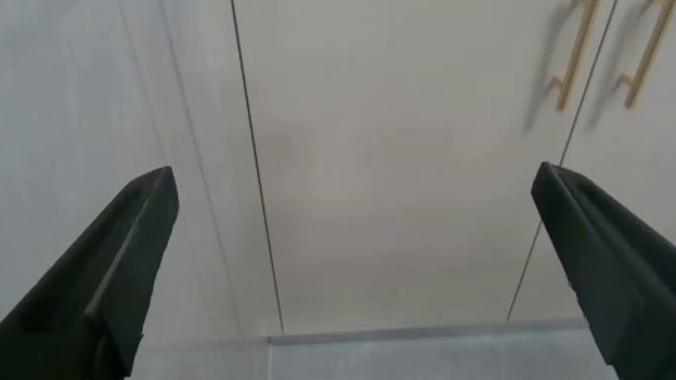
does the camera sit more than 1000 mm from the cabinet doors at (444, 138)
no
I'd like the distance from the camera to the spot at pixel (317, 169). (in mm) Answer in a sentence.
Looking through the camera, the spot at pixel (317, 169) is about 616 mm away.
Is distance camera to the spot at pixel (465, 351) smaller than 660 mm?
no
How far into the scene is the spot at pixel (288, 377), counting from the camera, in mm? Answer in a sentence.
The distance from the camera to the spot at pixel (288, 377) comes out to 892 mm.
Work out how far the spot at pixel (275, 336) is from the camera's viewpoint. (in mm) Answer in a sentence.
Relative to the camera, the spot at pixel (275, 336) sits at a depth of 858 mm.
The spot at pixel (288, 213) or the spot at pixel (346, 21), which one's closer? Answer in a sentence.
Of the spot at pixel (288, 213) and the spot at pixel (346, 21), the one nearer the lens is the spot at pixel (346, 21).
